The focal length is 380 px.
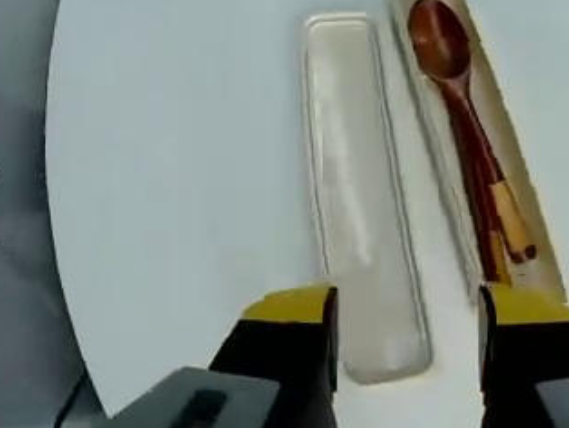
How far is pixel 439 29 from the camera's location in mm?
206

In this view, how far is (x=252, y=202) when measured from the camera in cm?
23.8

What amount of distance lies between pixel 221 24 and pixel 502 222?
0.779 feet

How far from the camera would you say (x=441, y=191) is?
221 millimetres

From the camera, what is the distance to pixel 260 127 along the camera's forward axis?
0.24 meters

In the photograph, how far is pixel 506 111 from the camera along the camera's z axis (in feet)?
0.65

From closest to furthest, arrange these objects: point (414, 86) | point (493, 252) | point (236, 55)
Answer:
1. point (493, 252)
2. point (414, 86)
3. point (236, 55)

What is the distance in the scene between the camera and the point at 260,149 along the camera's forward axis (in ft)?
0.79

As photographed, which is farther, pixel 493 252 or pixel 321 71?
pixel 321 71

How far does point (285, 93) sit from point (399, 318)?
15.8cm

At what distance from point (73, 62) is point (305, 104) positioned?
21.0 cm

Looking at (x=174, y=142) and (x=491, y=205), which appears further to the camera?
(x=174, y=142)

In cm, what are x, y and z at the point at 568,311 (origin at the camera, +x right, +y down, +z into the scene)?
(7.2, 3.2, 8.1)

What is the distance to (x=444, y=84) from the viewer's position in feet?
0.70

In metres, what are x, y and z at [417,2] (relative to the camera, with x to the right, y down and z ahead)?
(0.082, -0.136, 0.210)

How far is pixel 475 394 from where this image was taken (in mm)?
202

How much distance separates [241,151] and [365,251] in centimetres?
9.8
